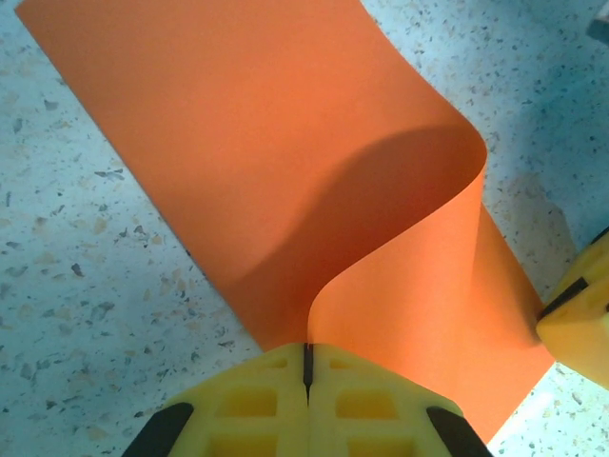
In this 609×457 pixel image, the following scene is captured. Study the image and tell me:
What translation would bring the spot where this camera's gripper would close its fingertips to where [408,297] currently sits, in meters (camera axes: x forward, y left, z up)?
(0.012, -0.028, 0.015)

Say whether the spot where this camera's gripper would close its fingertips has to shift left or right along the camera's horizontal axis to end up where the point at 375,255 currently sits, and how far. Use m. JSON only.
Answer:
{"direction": "right", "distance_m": 0.019}

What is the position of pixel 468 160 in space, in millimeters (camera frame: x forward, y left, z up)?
(133, -59, 24)

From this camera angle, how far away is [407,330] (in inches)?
4.17

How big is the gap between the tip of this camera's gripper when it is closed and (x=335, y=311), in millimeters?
17

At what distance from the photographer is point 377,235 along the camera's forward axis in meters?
0.121

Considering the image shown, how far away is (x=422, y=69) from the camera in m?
0.133

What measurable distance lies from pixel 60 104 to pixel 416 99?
0.360 feet

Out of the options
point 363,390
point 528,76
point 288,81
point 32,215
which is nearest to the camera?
point 363,390

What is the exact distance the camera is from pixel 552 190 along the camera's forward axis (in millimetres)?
149

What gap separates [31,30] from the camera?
9.5 cm

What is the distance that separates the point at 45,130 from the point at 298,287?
0.260 feet

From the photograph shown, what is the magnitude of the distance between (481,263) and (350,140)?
0.216 ft

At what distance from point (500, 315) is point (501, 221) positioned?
35mm

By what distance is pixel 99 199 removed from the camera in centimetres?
9.7

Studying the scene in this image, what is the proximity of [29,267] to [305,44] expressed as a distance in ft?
0.332

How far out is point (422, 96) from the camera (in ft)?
0.432

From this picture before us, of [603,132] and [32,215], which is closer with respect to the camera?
[32,215]

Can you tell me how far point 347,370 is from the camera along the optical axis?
75 mm

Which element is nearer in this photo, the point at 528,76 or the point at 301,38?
the point at 301,38

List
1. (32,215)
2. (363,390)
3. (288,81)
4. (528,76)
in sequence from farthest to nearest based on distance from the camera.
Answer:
(528,76)
(288,81)
(32,215)
(363,390)

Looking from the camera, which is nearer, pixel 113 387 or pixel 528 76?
pixel 113 387

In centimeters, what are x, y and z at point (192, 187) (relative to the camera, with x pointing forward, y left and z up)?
(10.4, 3.1, 1.2)

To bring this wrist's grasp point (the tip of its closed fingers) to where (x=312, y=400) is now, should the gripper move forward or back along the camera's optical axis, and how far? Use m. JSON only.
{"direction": "back", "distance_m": 0.029}

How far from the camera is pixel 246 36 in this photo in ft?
0.371

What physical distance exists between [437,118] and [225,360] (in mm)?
107

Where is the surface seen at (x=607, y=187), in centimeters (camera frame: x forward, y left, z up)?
(16.0, -13.2, 1.8)
